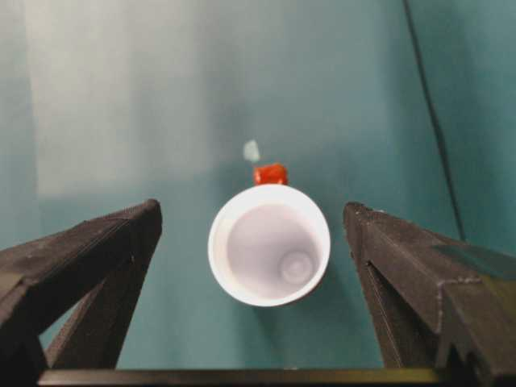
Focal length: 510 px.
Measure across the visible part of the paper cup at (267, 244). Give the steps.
True span ≈ 8.0 cm
Endpoints: (241, 192), (296, 300)
Apparent span = √((296 − 241)² + (300 − 192)²) = 121 px
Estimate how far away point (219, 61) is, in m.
0.435
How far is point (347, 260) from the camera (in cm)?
40.0
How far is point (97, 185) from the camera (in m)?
0.424
